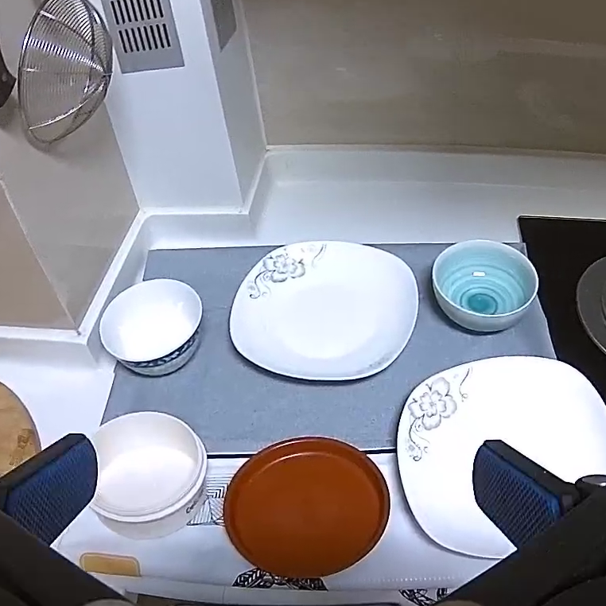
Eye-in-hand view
nearest to cam (the white bowl at (148, 328)|the brown round plate at (307, 507)):
The brown round plate
the brown round plate at (307, 507) width:
14.9 centimeters
